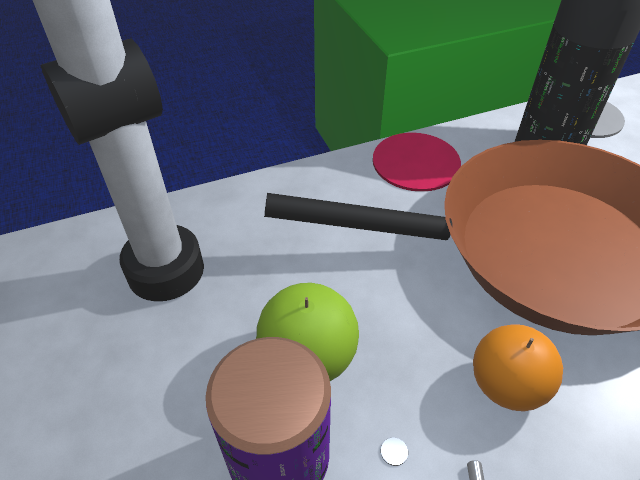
checking depth order, the coin @ [394, 451] or the can @ [271, 411] nearer the camera?
[a] the can
[b] the coin
[a] the can
the depth at the pan @ [528, 231]?
[a] 1001 millimetres
[b] 541 millimetres
[b] 541 millimetres
Taking the coaster @ [416, 161] as the reference, how far behind it is the spot at [292, 87] in depth?
[a] 3810 millimetres
[b] 1742 millimetres
[c] 8332 millimetres
[d] 18221 millimetres
[b] 1742 millimetres
Which object, the spot at [255, 201] or the spot at [378, 53], has more distance to the camera?
[a] the spot at [378, 53]
[b] the spot at [255, 201]
[a] the spot at [378, 53]
What's the camera's distance to the spot at [491, 288]?
[a] 459 millimetres
[b] 272 millimetres
[a] 459 millimetres
